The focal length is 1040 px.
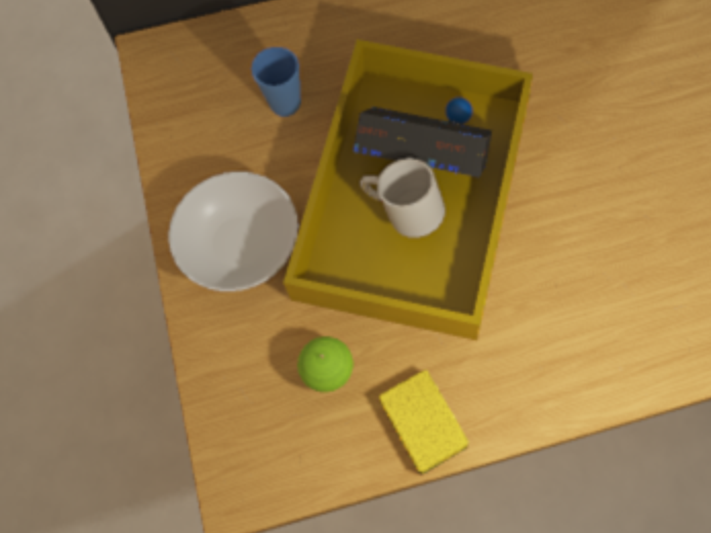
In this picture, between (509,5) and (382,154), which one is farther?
(509,5)

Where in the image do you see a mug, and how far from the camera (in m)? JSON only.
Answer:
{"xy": [408, 189], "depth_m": 1.432}

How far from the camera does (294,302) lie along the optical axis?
1.436 m

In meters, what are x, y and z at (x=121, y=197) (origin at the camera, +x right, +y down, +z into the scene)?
(-0.488, -0.147, 2.224)

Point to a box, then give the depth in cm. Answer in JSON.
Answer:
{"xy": [423, 140], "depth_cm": 138.8}

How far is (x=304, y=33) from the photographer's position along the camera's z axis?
158.2 centimetres

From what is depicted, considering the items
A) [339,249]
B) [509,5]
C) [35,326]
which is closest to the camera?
[339,249]

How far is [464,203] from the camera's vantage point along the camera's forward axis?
146.3 cm

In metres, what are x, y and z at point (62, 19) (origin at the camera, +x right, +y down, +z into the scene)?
(-0.665, -0.564, 2.388)

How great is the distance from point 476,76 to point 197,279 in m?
0.485

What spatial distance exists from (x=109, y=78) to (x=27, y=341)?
0.601m

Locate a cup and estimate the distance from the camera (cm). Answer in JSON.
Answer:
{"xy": [275, 72], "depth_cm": 150.4}

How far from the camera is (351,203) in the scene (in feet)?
4.843

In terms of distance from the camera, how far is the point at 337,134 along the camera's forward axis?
144.5 cm

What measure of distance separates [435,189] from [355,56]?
0.256 m

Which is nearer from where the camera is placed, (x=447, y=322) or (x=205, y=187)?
(x=447, y=322)

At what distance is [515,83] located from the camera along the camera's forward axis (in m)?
1.464

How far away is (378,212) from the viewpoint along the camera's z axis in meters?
1.469

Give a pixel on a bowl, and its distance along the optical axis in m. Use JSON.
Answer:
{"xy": [232, 230], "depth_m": 1.475}

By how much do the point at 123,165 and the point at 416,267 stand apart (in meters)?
1.020

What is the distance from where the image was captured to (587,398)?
136.0 centimetres
